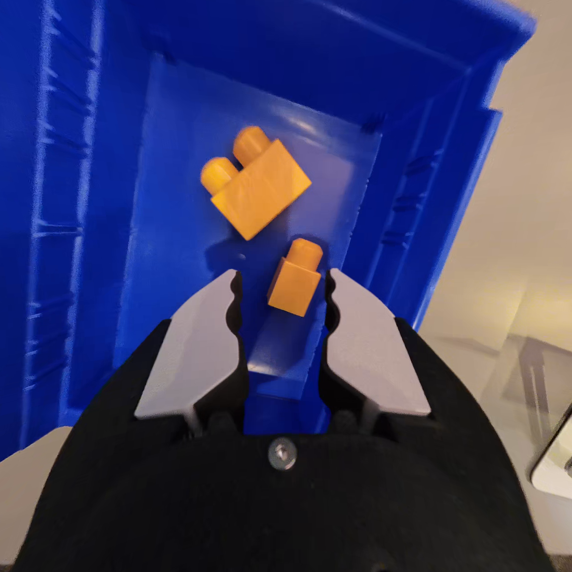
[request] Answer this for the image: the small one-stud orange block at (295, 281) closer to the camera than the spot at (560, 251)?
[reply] yes
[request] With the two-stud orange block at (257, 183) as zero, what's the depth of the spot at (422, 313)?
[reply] -0.040 metres
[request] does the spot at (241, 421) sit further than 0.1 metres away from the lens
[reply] yes
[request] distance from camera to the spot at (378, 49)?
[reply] 0.130 metres
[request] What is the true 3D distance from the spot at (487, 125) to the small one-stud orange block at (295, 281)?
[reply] 0.136 metres
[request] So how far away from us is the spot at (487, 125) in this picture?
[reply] 0.112 metres
